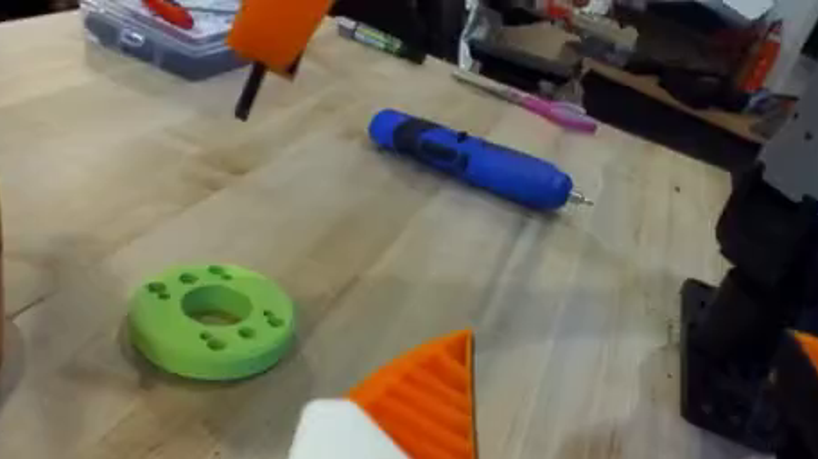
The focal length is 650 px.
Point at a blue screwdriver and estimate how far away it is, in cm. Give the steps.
Pixel: (492, 167)
Opposite edges: (371, 120), (589, 204)
Span in pixels = sqrt((589 - 371)**2 + (204 - 120)**2) = 234 px
Actual span ~ 24.0 cm
Depth = focal length * actual span / span in pixels = 650 * 24.0 / 234 = 66.7 cm
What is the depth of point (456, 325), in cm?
45.8
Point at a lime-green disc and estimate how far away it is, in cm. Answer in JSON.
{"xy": [210, 311], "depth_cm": 38.8}
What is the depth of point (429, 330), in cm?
44.5
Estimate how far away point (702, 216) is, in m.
0.767
